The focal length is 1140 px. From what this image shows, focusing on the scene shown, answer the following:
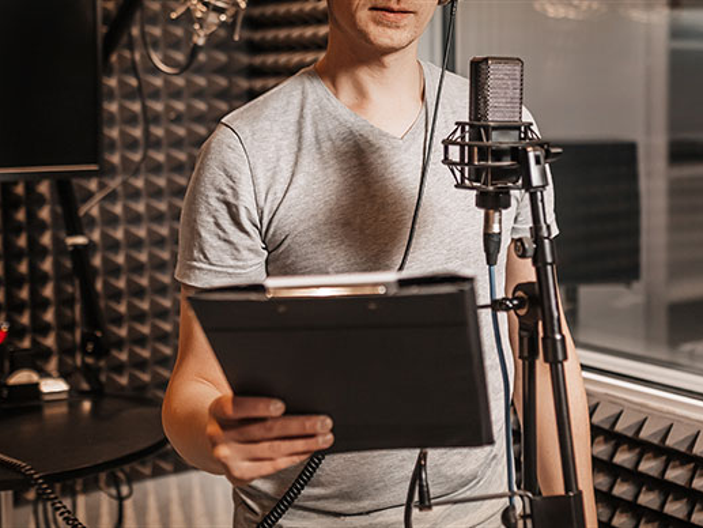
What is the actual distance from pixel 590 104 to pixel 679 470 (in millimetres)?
871

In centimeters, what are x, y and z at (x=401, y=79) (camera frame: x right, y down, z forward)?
(6, -23, 142)

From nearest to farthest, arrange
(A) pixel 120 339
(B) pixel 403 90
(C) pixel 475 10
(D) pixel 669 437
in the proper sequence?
(B) pixel 403 90 < (D) pixel 669 437 < (C) pixel 475 10 < (A) pixel 120 339

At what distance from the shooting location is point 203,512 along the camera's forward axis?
3.25 m

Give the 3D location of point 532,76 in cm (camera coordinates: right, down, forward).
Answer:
(44, -45, 274)

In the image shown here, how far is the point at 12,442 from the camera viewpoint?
7.54ft

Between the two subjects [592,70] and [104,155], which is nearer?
[592,70]

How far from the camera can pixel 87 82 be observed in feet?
9.30

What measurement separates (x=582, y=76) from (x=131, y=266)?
148 cm

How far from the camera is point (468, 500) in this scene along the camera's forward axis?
1117 millimetres

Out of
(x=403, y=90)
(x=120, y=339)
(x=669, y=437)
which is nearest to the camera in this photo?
(x=403, y=90)

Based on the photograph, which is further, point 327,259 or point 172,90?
point 172,90

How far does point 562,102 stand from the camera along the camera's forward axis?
2.70m

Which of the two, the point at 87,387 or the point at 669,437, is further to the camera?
the point at 87,387

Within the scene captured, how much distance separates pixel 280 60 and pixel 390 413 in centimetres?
251

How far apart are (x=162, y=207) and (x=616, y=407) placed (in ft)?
5.18

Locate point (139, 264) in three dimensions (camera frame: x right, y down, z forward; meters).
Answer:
(-0.63, 0.00, 3.42)

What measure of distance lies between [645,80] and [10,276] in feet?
5.91

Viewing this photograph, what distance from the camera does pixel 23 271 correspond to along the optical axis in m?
3.24

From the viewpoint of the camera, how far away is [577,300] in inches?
108

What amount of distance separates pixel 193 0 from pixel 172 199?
1129mm

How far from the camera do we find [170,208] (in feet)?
11.3

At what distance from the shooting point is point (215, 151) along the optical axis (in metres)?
1.35
